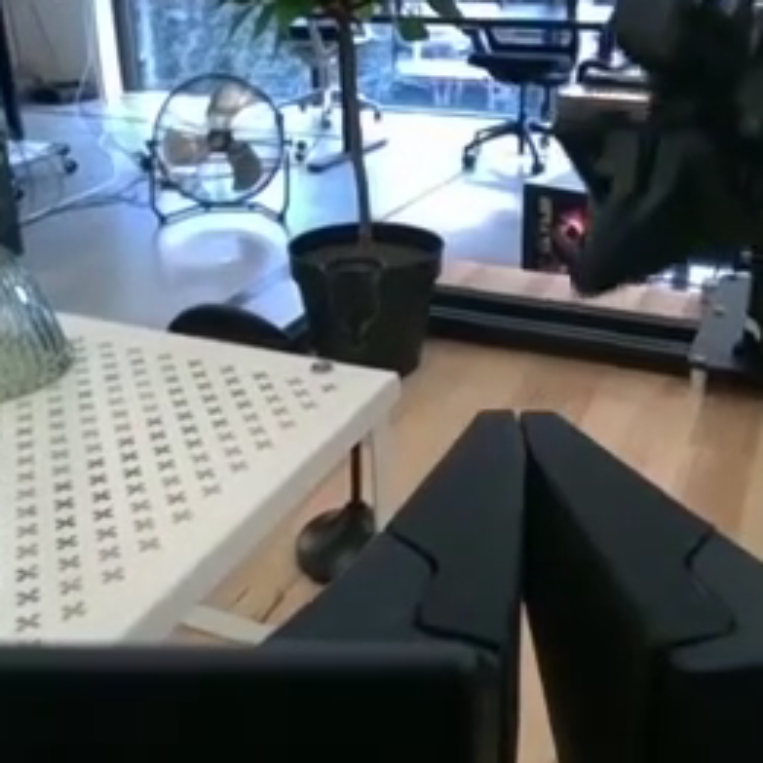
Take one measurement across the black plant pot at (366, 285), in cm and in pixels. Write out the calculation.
Actual span ≈ 10.9 cm
Edges: (293, 277), (427, 304)
Span in pixels = √((427 - 293)² + (304 - 277)²) = 137 px
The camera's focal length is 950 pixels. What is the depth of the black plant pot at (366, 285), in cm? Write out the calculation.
Depth = focal length · actual span / span in pixels = 950 · 10.9 / 137 = 75.6 cm
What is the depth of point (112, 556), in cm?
28.6
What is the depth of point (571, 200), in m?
2.967
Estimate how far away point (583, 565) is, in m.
0.076
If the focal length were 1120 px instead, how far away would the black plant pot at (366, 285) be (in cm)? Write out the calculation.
Depth = focal length · actual span / span in pixels = 1120 · 10.9 / 137 = 89.1 cm
